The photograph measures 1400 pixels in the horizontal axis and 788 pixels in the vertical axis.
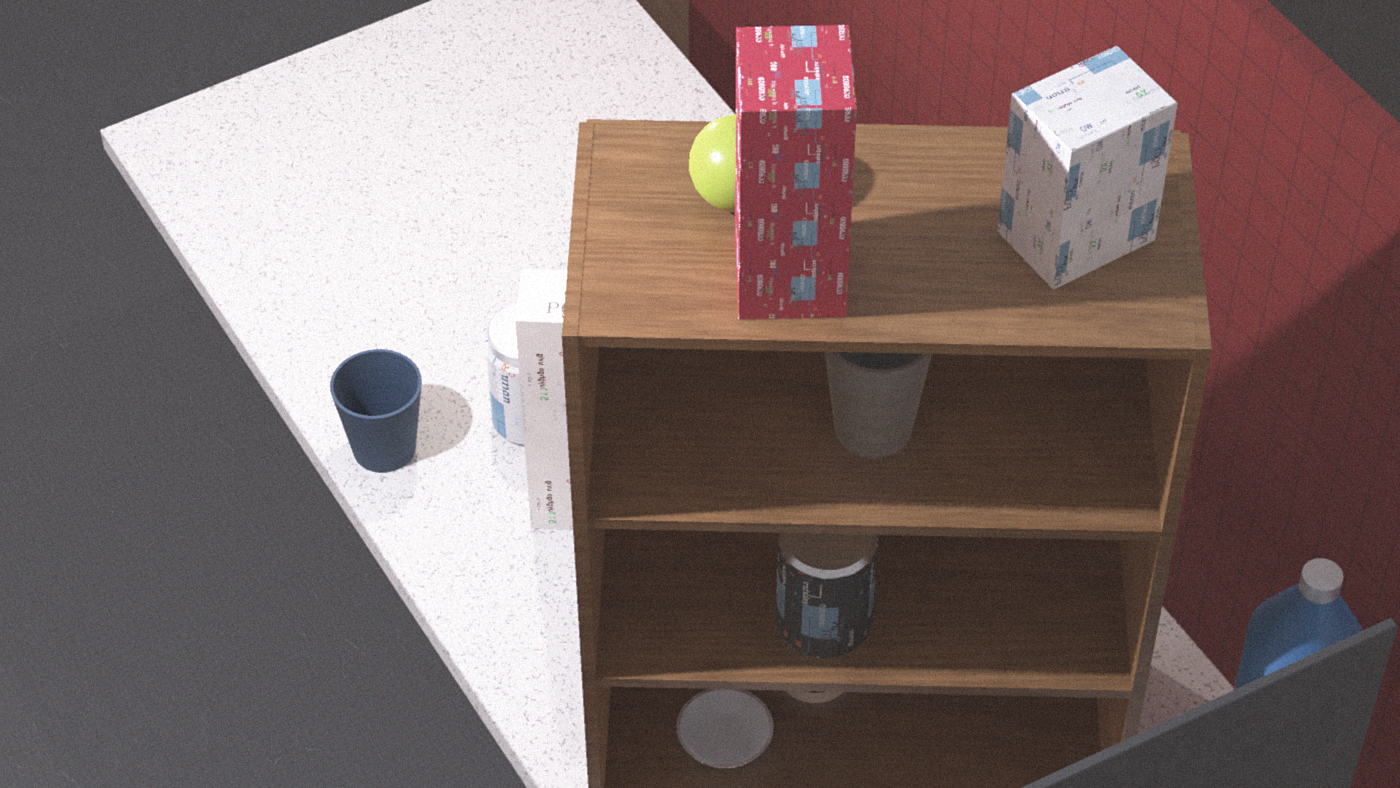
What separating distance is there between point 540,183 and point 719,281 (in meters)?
0.921

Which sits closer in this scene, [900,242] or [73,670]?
[900,242]

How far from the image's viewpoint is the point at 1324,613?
2.187 metres

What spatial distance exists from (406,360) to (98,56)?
149.7 cm

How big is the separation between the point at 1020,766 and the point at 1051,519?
394 mm

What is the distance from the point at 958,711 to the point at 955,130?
0.593 meters

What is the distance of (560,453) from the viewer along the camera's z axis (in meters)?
2.521

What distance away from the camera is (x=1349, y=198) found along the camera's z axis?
2284 millimetres

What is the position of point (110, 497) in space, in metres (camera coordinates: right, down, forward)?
(-0.688, 0.121, 3.453)

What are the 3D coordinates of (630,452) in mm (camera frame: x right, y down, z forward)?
(-50, 42, 2139)

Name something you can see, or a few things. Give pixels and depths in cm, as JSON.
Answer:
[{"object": "cup", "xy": [378, 407], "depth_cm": 266.2}, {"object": "bowl", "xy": [724, 727], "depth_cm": 244.8}]

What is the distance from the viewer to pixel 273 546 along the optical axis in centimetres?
340.6

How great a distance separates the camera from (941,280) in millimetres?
1983

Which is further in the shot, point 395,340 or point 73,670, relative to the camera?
point 73,670

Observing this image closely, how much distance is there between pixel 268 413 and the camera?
3.536 meters

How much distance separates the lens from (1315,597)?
2.176 meters

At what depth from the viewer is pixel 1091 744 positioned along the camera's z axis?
244.0 cm

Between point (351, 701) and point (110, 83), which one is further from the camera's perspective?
point (110, 83)
